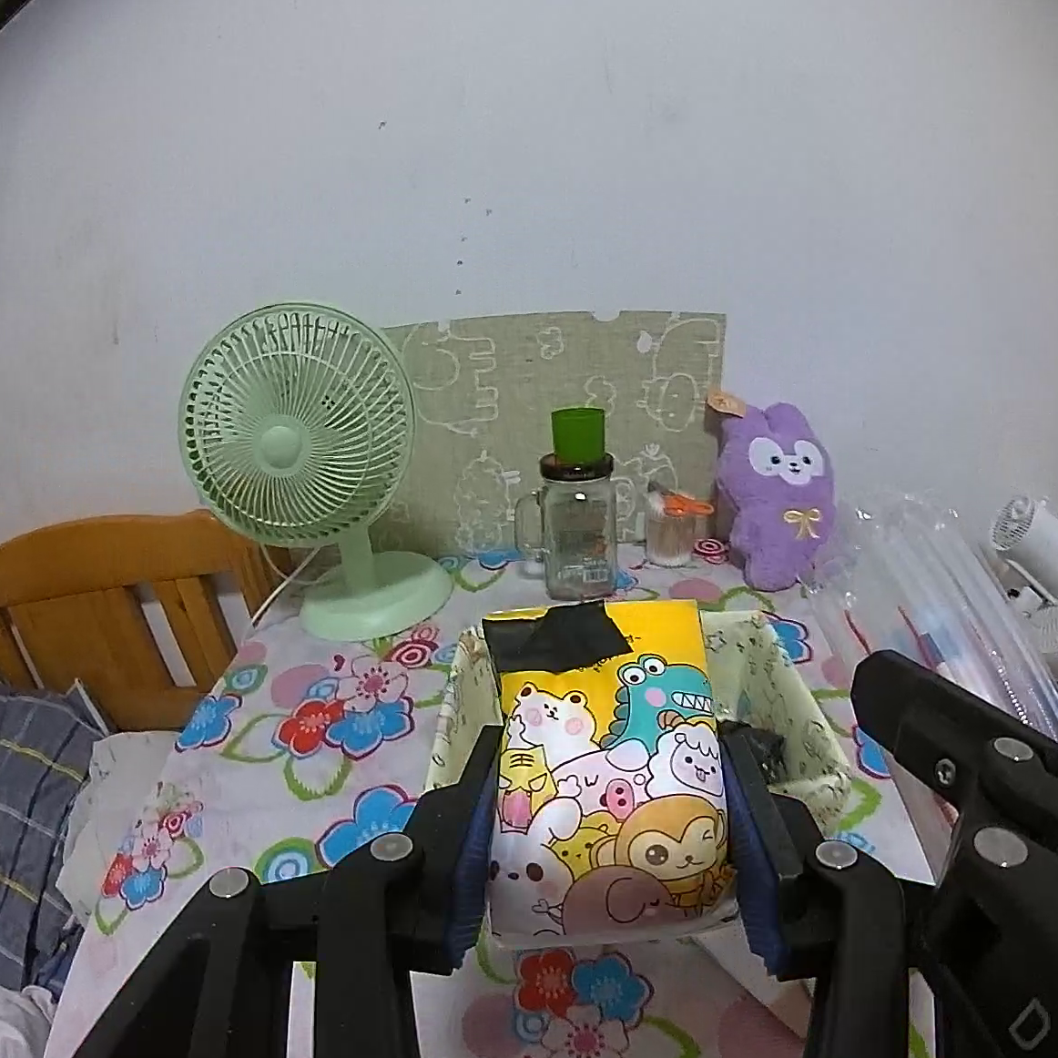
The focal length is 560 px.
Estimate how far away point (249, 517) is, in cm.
40.6
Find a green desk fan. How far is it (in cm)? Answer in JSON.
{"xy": [303, 454], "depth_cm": 37.9}
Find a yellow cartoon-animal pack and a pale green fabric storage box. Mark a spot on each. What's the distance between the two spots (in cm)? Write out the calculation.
Yellow cartoon-animal pack: at (608, 773), depth ≈ 9.8 cm
Pale green fabric storage box: at (795, 691), depth ≈ 29.2 cm
Gap in the image plane ≈ 10.3 cm
Depth gap = 29.2 − 9.8 = 19.4 cm
Straight-line distance = √(gap in the image plane² + depth gap²) = √(10.3² + 19.4²) = 22.0 cm
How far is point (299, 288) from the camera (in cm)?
49.7
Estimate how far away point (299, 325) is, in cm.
33.9
